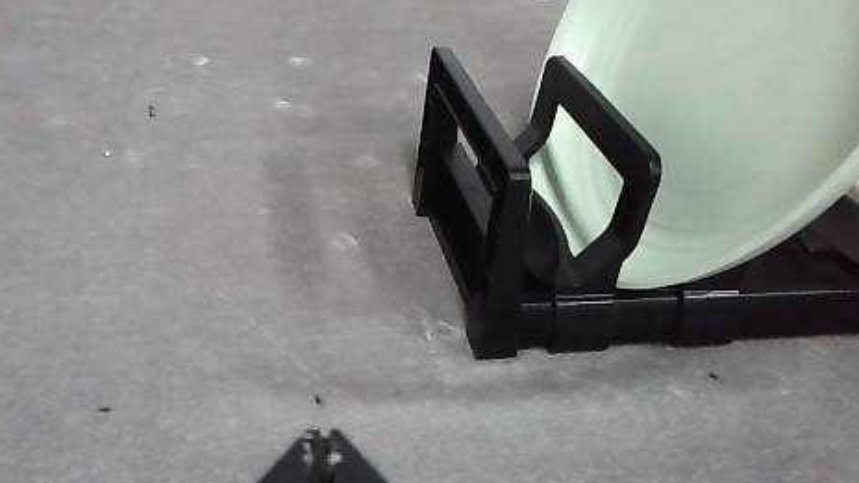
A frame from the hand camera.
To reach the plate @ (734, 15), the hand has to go right.
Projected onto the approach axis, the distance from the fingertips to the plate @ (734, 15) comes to 24.1 cm.
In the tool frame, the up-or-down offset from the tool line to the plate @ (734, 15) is 5.6 cm up.
